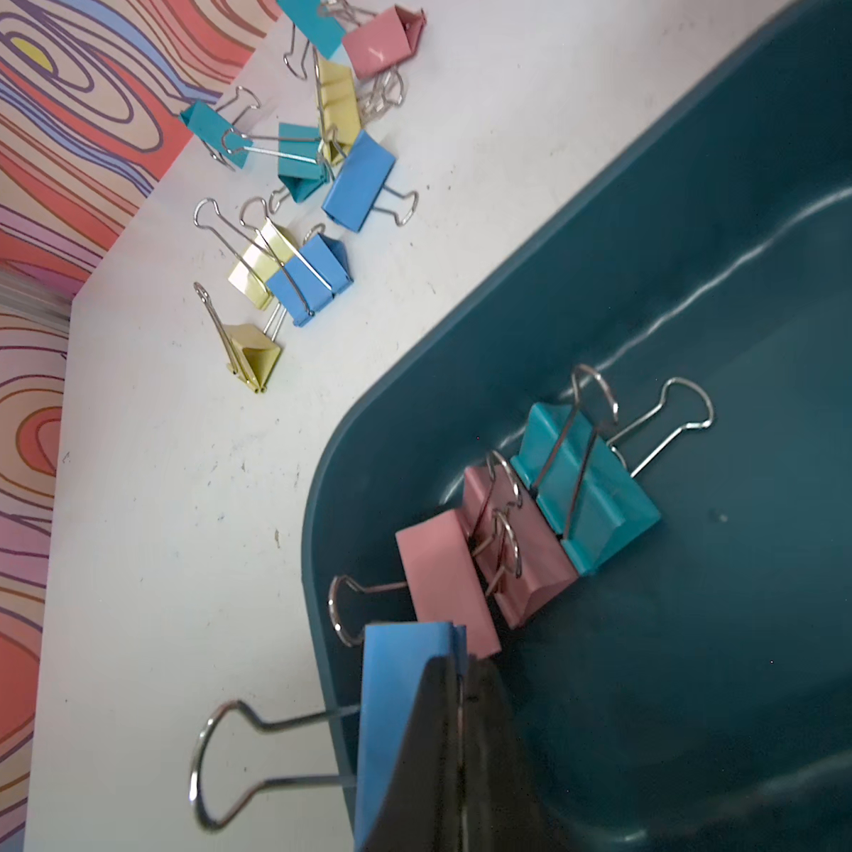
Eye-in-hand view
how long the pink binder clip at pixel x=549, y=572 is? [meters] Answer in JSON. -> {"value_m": 0.054}
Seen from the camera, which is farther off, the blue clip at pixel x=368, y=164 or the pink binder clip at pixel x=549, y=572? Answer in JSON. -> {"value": "blue clip"}
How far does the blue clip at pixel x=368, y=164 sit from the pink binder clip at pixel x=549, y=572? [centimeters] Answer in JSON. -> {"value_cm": 25.1}
